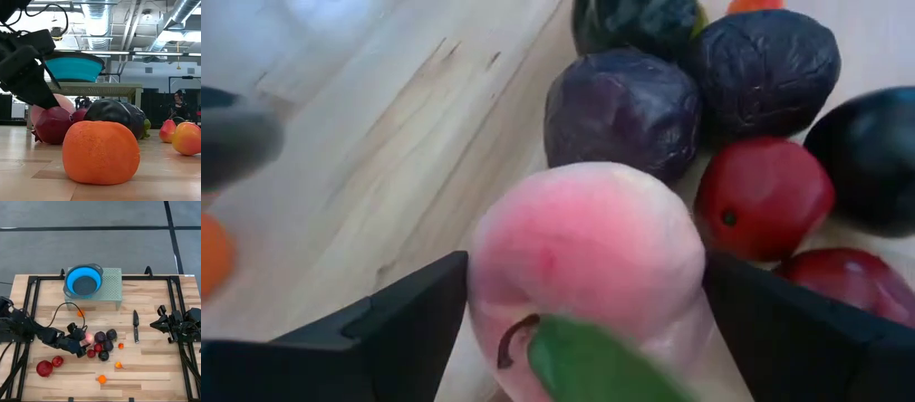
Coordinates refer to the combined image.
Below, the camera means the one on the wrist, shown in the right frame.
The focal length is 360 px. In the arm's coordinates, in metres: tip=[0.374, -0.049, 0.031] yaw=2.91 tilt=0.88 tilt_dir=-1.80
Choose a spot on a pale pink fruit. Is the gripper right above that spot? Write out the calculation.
Pale pink fruit: at (586, 257)
Where the gripper would land: (593, 267)
Error right in the picture ≈ -0.003 m
Error up in the picture ≈ -0.005 m, ignoring height (the point only appears above the landing spot because of the viewpoint)
Picture right, in the arm's axes = (cos(yaw), sin(yaw)) = (cos(2.91), sin(2.91)) = (-0.973, 0.230)
Picture up, in the arm's axes = (-sin(yaw), cos(yaw)) = (-0.230, -0.973)
Move = error right * picture right + error up * picture up = -0.003 * (-0.973, 0.230) + (-0.005) * (-0.230, -0.973) = (0.004, 0.004) m
Goal = tip + move = (0.374, -0.049) + (0.004, 0.004) = (0.378, -0.045) m
Length of the move = sqrt(0.004^2 + 0.004^2) = 0.006 m
Lined up (within 0.02 m)? 0.006 < 0.02, so yes
